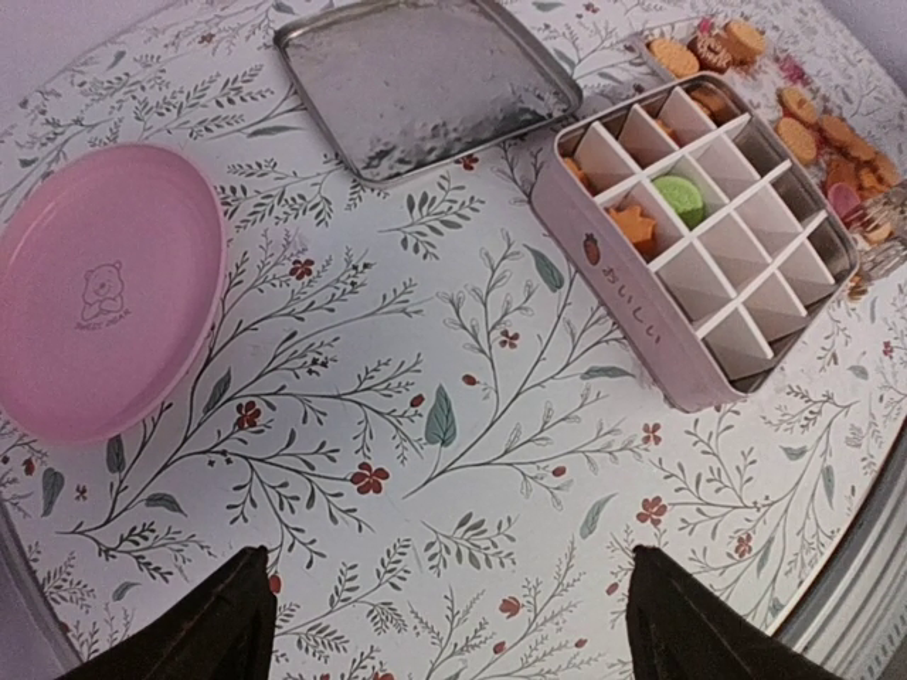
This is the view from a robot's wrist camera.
If the image gets a direction arrow showing which way the gripper must move to reach the green cookie, does it point left or right? Right.
Ignoring the half of the frame that the green cookie is in, which half remains to look at, right or left? Left.
Would a gripper starting at the right edge of the image have more or less risk of hitting the plate at (115, 251) than one at the left edge? Less.
